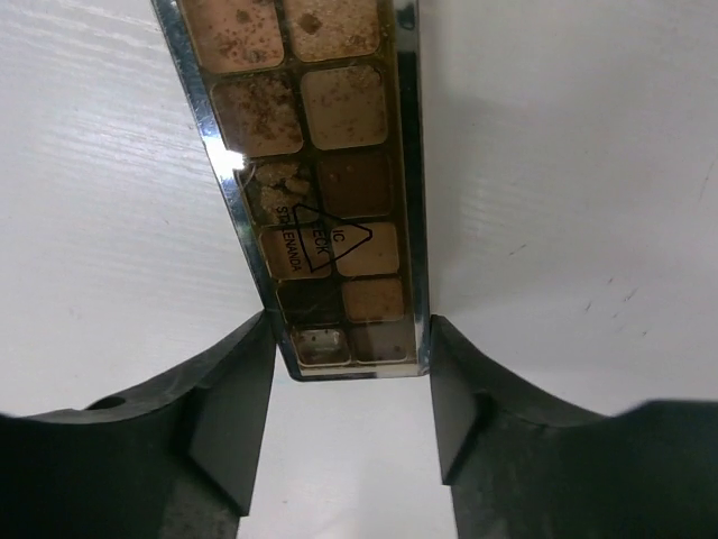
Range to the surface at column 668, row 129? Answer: about 0.116 m
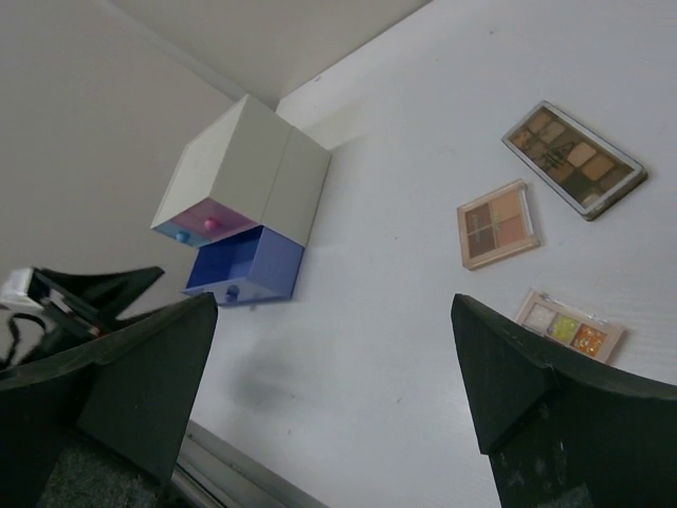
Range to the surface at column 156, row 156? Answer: about 0.853 m
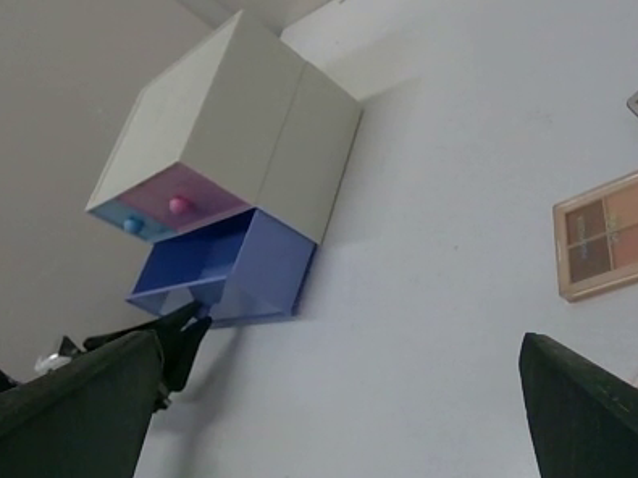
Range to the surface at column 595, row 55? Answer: about 0.449 m
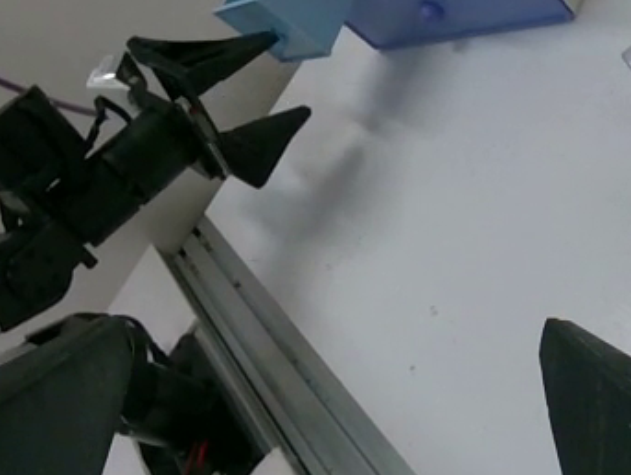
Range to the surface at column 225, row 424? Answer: about 0.587 m
